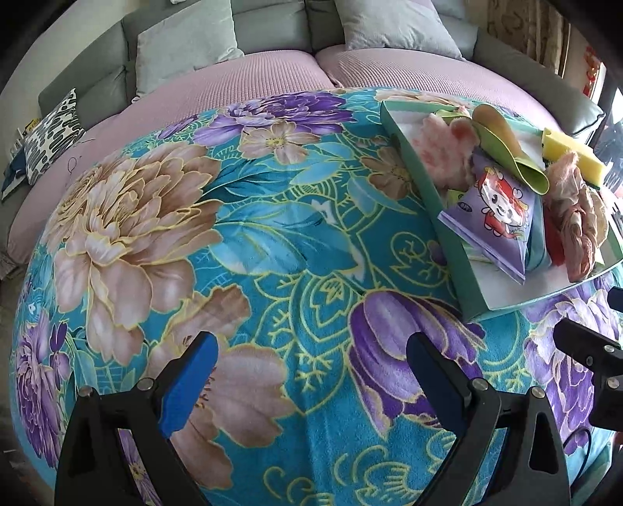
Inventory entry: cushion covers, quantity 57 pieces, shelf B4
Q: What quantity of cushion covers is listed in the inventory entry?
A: 57 pieces
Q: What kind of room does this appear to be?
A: A living room
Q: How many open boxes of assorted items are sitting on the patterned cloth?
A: One
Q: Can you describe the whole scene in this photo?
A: Black robotic gripper arms reach in over a round surface covered by a bright floral cloth. An open box on the right holds a cartoon packet, a yellow block and various soft items. Behind it is a grey sofa with pink covers and several cushions.
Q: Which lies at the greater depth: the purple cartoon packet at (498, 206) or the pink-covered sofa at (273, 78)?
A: The pink-covered sofa
